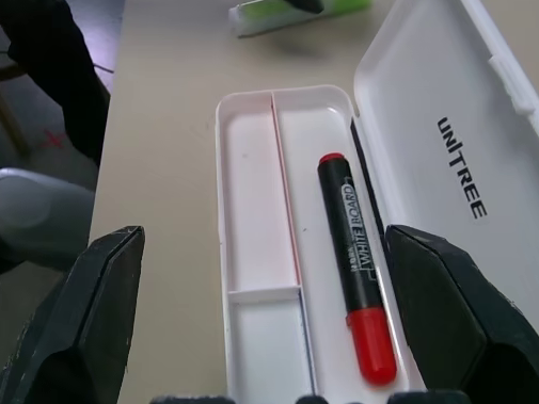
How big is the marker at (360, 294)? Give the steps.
Real span ≈ 12.6 cm
Edge pixels: (328, 154), (381, 384)
Span in pixels = √((381 - 328)² + (384 - 154)²) = 236 px
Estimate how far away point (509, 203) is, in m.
0.158
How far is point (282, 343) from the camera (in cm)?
20.1
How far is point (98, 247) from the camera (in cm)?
10.1
